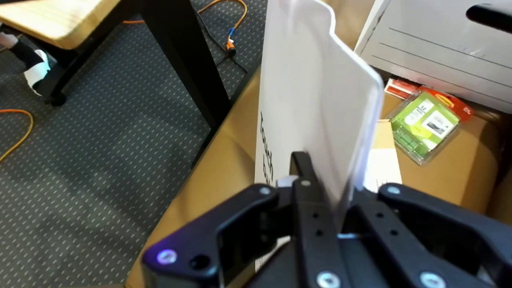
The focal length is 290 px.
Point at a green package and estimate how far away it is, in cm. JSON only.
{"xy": [425, 121], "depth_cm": 49.4}
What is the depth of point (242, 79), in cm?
115.7
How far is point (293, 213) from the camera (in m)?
0.107
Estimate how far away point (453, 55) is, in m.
0.450
